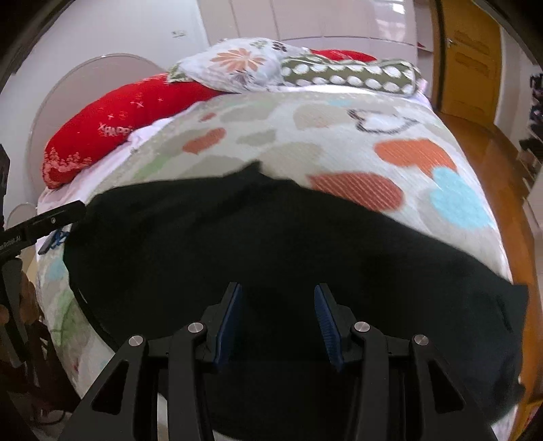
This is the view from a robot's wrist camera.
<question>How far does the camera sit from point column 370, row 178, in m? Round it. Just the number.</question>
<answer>0.19</answer>
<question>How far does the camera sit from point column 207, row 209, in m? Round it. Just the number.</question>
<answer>0.18</answer>
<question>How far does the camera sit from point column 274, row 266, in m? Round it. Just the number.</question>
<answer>0.14</answer>
